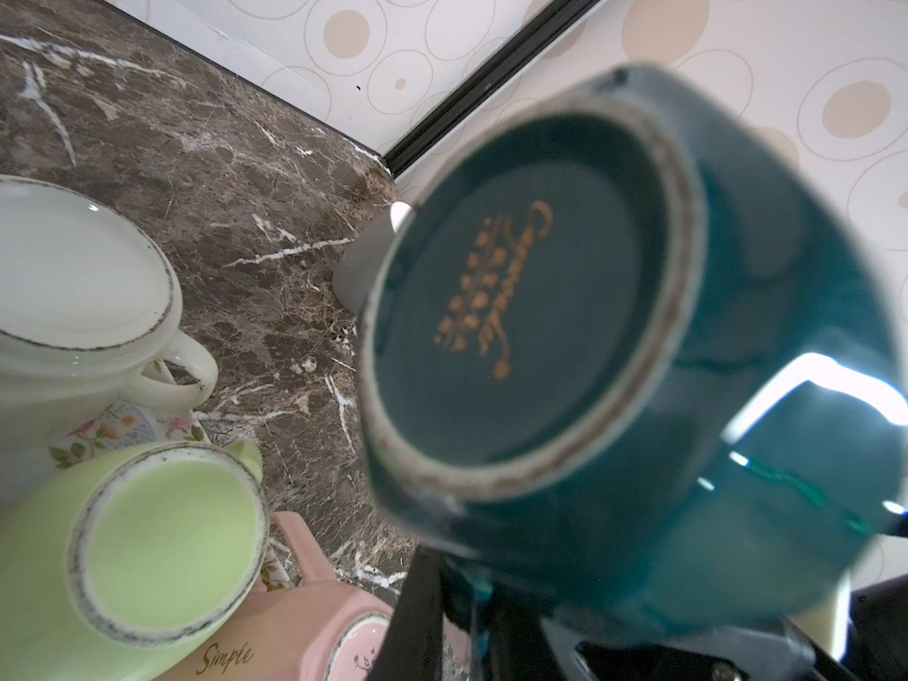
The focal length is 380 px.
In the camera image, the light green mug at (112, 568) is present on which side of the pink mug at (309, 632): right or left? Left.
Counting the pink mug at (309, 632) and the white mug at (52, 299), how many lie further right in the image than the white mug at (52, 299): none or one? One.
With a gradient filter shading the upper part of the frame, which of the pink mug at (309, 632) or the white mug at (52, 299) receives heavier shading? The white mug.
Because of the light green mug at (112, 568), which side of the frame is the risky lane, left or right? Left.
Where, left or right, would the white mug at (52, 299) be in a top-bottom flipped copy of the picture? Left.
